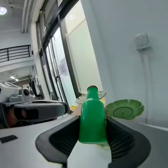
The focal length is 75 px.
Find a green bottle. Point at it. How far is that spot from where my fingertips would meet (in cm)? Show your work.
Where the fingertips would meet: pixel (89, 117), depth ~ 10.7 cm
Green bottle: pixel (92, 118), depth ~ 9.3 cm
Ahead = object depth - fingertip depth = 9.3 - 10.7 = -1.4 cm
Right of the fingertips ~ 0.5 cm
Down from the fingertips ~ -0.4 cm
Total distance = sqrt(ahead**2 + right**2 + down**2) = sqrt((-1.4)**2 + 0.5**2 + (-0.4)**2) = 1.5 cm
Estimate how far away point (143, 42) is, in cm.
35.6
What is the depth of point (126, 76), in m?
0.508
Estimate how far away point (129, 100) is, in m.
0.409
